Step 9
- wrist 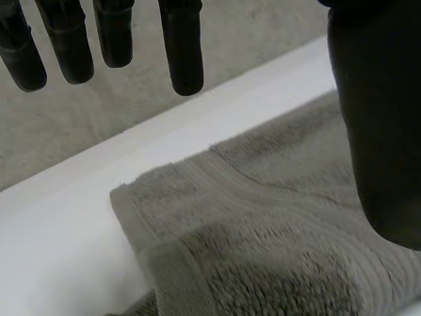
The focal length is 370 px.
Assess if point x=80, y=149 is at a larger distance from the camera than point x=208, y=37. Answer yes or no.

No.

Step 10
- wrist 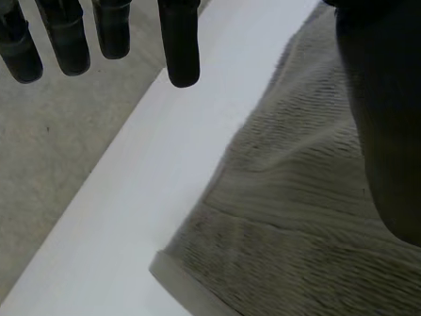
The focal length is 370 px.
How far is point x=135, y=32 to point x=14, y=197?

34.6 centimeters.

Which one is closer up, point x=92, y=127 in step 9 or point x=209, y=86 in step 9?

Point x=92, y=127 in step 9.

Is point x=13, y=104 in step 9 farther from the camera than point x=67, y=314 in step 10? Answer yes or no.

Yes.

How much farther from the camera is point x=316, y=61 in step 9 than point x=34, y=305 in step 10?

27.7 centimeters.

